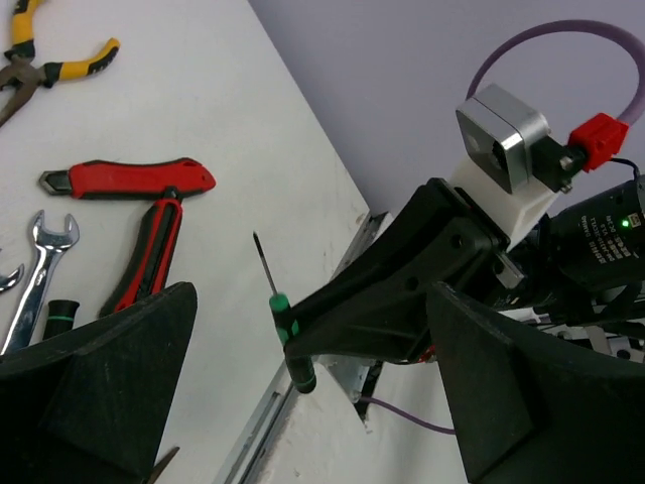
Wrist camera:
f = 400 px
how far between the point at 424,46 and the point at 471,419
A: 0.27 metres
B: 0.99 metres
C: 0.42 metres
D: 0.64 metres
Answer:
D
Which sits in front relative to the camera, the point at 424,46 or the point at 501,404?
A: the point at 424,46
B: the point at 501,404
Answer:
B
is the point at 38,30 behind the point at 289,191 depth-wise
A: Yes
B: No
Answer:
B
Which of these is closer to the viewer: the point at 255,215 or the point at 125,363?
A: the point at 255,215
B: the point at 125,363
Answer:
B
What's the depth of the point at 471,419 in this frame?
A: 0.39 metres
B: 0.20 metres
C: 0.06 metres
D: 0.11 metres
Answer:
D
How much is the distance from the point at 501,404 to the point at 38,30?
A: 1.38 metres
B: 0.44 metres
C: 0.78 metres
Answer:
B
